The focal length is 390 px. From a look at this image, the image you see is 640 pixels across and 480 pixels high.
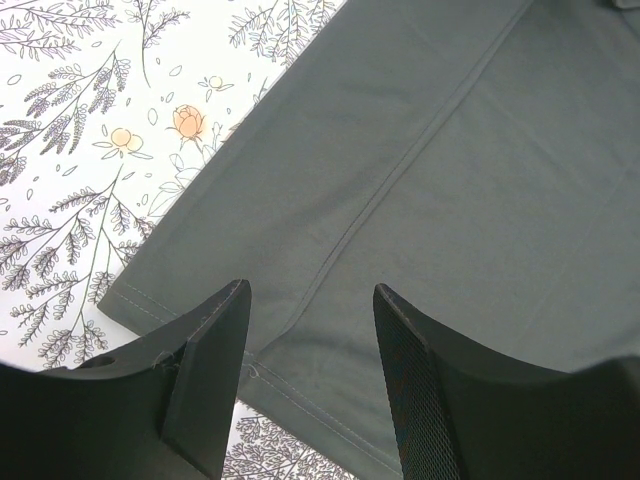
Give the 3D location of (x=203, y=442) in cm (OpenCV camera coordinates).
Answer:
(-2.6, 4.7, 9.2)

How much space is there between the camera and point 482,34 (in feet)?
0.903

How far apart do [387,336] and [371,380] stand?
5.74 inches

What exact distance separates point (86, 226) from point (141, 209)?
0.100 feet

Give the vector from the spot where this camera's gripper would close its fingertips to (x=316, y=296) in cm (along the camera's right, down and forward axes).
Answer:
(0.4, 1.5, 9.4)

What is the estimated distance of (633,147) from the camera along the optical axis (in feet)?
0.992

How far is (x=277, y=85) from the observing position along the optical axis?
0.795 ft

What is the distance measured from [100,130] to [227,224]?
0.088 metres

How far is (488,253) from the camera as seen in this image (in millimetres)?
272

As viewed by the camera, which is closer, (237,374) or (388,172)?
(237,374)

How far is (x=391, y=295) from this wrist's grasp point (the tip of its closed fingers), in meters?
0.035

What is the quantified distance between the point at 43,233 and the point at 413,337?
0.692ft

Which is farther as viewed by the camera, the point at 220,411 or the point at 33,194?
the point at 33,194

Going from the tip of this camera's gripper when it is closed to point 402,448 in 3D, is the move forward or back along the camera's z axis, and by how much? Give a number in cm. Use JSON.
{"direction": "back", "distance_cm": 4.9}

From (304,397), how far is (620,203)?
0.279m

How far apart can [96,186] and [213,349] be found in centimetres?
16.3

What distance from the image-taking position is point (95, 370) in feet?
0.215

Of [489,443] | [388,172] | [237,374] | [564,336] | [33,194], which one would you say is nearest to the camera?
[489,443]

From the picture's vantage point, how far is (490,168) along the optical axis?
0.898 ft

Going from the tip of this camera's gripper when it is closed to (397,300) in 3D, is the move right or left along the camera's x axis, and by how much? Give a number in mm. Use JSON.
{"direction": "right", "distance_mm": 27}

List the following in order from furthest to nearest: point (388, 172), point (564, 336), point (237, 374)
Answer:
point (564, 336) → point (388, 172) → point (237, 374)

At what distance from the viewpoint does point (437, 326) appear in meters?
0.099

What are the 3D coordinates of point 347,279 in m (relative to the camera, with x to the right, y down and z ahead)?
(0.022, 0.023, 0.249)

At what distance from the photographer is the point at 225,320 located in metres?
0.112

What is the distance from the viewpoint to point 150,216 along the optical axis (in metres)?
0.225

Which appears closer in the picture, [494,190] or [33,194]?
[33,194]

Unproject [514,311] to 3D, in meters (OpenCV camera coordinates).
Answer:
(0.143, 0.048, 0.275)
